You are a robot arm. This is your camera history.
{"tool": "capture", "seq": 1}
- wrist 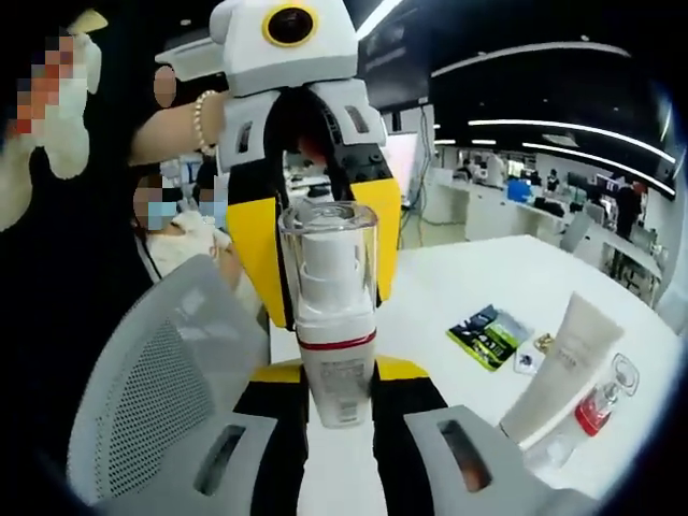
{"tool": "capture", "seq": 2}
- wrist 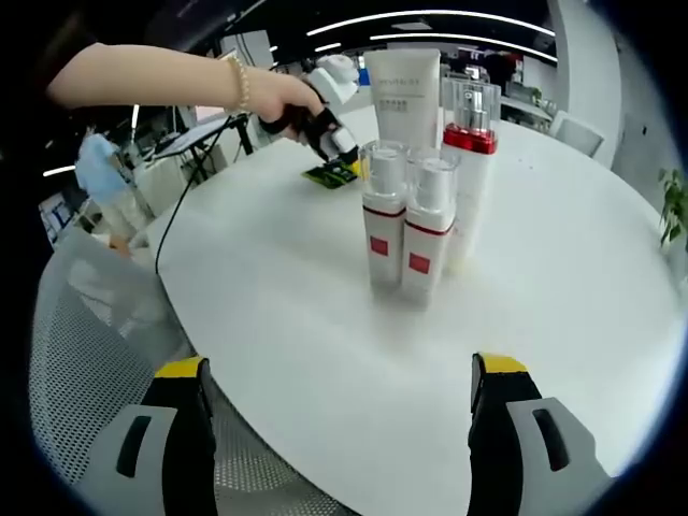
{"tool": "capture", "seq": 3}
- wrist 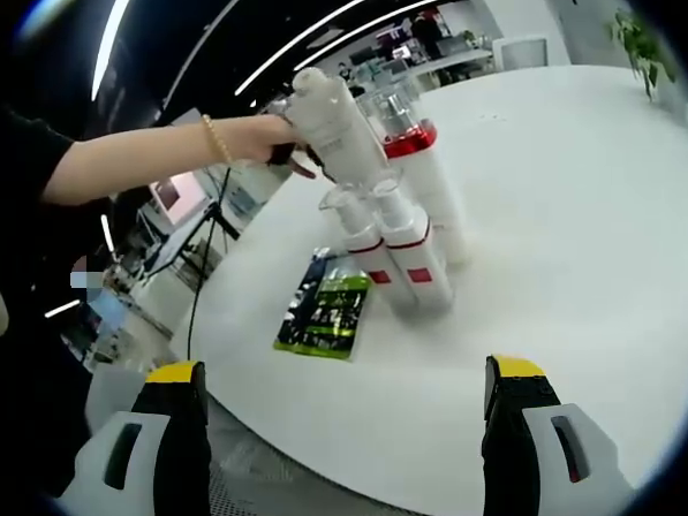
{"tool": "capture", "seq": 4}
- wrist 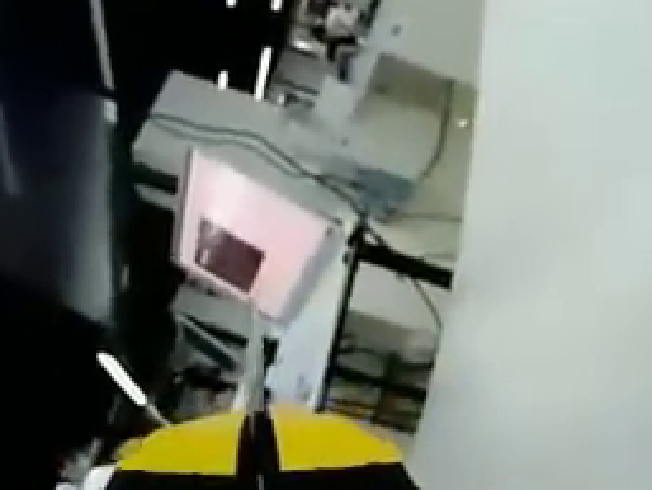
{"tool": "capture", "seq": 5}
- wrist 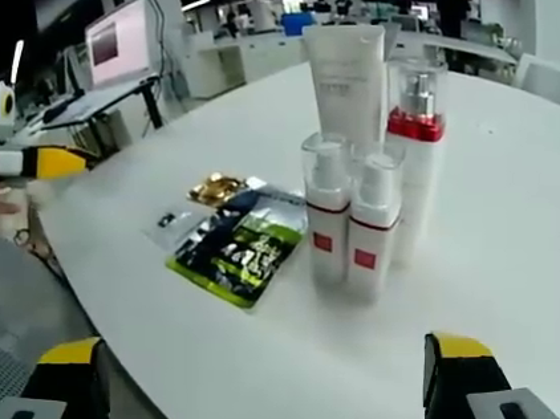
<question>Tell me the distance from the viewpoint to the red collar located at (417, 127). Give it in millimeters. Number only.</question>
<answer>157</answer>
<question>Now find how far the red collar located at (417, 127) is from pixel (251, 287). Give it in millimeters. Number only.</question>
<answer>180</answer>
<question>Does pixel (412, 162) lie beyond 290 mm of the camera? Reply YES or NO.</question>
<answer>NO</answer>
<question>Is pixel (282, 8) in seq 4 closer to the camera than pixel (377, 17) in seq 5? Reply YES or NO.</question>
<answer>NO</answer>
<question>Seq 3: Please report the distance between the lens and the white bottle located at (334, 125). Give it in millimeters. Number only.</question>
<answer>168</answer>
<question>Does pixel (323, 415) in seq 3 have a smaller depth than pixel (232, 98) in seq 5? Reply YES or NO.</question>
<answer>YES</answer>
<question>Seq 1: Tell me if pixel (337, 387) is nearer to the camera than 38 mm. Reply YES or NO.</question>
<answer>NO</answer>
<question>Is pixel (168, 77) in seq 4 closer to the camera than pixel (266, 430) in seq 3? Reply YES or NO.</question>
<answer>NO</answer>
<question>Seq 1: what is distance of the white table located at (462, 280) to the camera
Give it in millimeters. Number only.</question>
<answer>502</answer>
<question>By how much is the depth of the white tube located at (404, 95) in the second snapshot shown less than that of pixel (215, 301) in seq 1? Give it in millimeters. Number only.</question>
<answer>141</answer>
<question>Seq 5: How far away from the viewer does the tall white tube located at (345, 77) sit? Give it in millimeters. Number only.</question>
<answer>177</answer>
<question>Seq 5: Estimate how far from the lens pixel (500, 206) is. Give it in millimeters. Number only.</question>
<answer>263</answer>
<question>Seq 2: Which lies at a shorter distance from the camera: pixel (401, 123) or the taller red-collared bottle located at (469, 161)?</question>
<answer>taller red-collared bottle located at (469, 161)</answer>
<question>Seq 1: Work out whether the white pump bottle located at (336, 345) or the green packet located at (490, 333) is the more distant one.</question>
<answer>green packet</answer>
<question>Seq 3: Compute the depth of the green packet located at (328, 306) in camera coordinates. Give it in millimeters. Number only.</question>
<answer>269</answer>
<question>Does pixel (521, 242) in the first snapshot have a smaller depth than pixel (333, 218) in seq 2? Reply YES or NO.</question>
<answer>NO</answer>
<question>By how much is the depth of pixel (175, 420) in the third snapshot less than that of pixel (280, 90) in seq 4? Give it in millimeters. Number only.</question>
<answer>5241</answer>
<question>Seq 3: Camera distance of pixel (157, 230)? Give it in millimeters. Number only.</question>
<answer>1123</answer>
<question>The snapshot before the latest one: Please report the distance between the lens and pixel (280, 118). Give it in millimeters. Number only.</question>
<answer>4286</answer>
